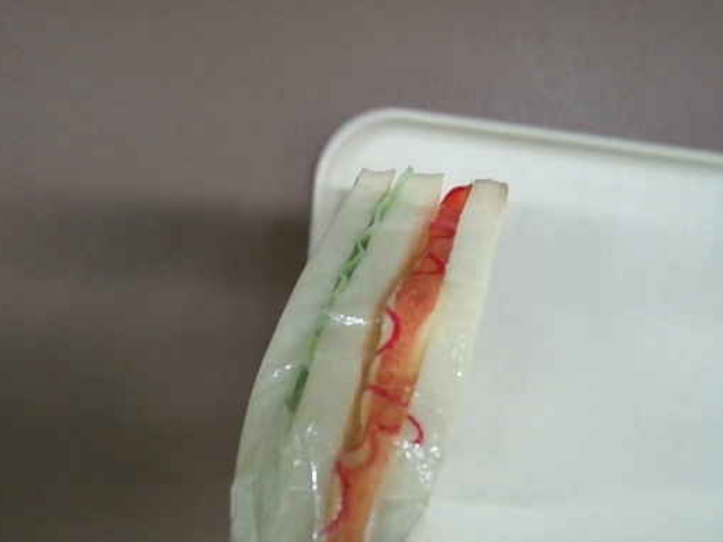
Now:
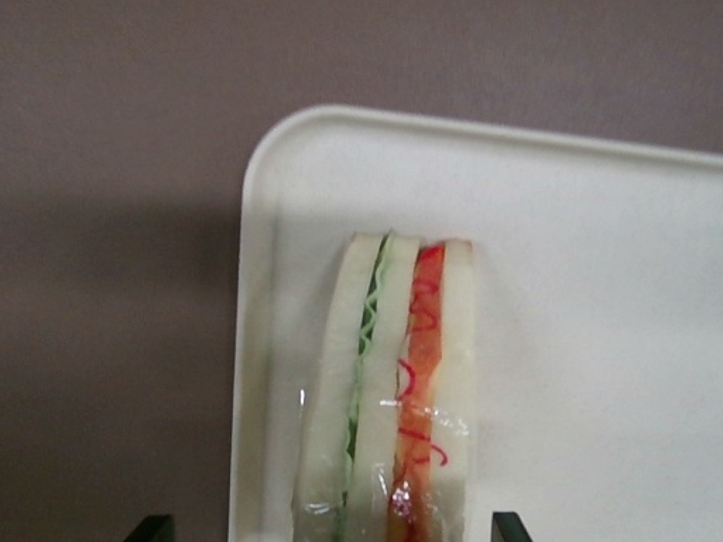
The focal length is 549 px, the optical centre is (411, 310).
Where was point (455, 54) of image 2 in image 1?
[498, 65]
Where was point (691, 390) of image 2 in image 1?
[698, 362]
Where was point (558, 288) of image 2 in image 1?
[583, 270]
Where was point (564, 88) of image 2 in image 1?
[592, 95]
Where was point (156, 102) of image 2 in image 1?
[240, 105]
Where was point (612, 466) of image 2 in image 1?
[627, 429]
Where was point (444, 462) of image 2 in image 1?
moved
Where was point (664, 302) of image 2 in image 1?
[676, 284]
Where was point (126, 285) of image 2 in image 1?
[208, 263]
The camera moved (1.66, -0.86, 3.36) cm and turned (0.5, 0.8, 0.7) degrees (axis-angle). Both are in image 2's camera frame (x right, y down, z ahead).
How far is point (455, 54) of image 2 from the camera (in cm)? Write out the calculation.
In image 1: (498, 65)
Lens distortion: small
With the camera's turn undone = (498, 65) rotated by (-0.5, -0.8, -0.7) degrees = (487, 70)
Parallax in x = 487 - 455 = 32 px
Pixels from centre = 487 - 411 = 76 px
Depth = (focal length * move right - pixels from centre * move ahead) / parallax = (549 * 1.66 - 76 * 3.36) / 32 = (911.34 - 255.36) / 32 = 655.98 / 32 = 20.5 cm
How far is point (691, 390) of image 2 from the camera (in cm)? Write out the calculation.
In image 1: (698, 362)
Lens distortion: small
With the camera's turn undone = (698, 362) rotated by (-0.5, -0.8, -0.7) degrees = (689, 363)
Parallax in y = 363 - 390 = -27 px
Pixels from centre = 363 - 310 = 53 px
Depth = (focal length * move down - pixels from centre * move ahead) / parallax = (549 * (-0.86) - 53 * 3.36) / (-27) = (-472.14 - 178.08) / (-27) = -650.22 / (-27) = 24.1 cm
